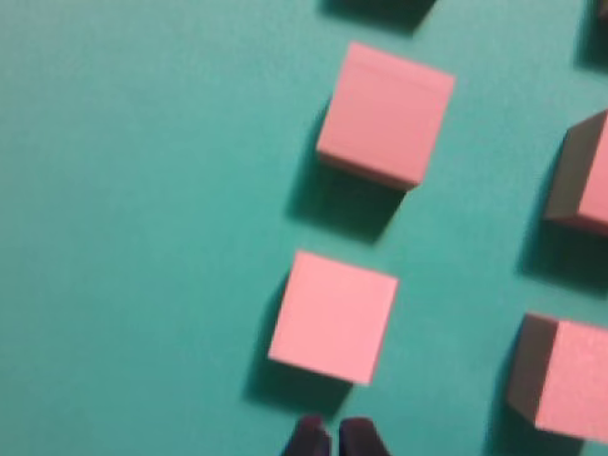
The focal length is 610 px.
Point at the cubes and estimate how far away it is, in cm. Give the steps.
Position in the image: (333, 317)
Opposite edges: (318, 372), (347, 265)
Size in the image = √((347 - 318)² + (372 - 265)²) = 111 px
True size ≈ 3.1 cm
Distance from the camera = focal length · true size / size in the image = 610 · 3.1 / 111 = 17.0 cm
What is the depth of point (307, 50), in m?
0.19
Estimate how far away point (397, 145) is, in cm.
16.5
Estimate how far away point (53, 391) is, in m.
0.20
